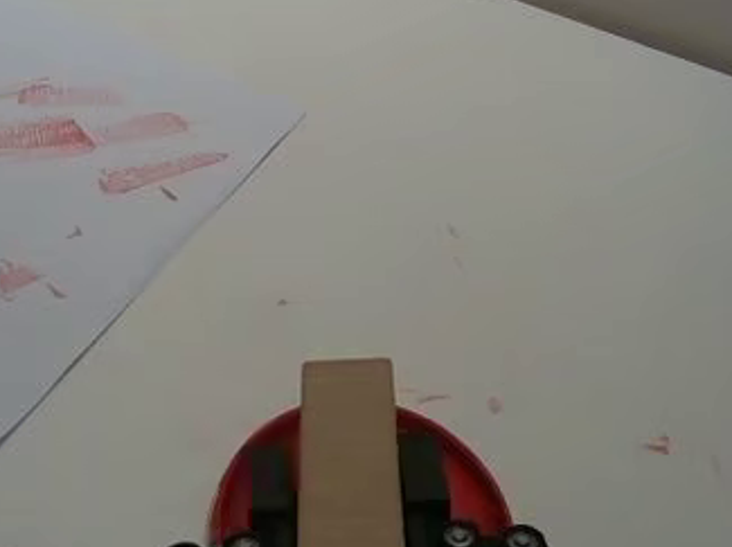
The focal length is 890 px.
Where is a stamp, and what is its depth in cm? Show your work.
Position in the image: (350, 498)
Edges: (297, 503), (399, 499)
Size in the image = √((399 - 297)² + (503 - 499)²) = 102 px
True size ≈ 1.7 cm
Distance from the camera = focal length · true size / size in the image = 890 · 1.7 / 102 = 14.8 cm
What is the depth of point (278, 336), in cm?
23.7
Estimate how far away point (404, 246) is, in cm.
27.1
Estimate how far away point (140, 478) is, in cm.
20.1
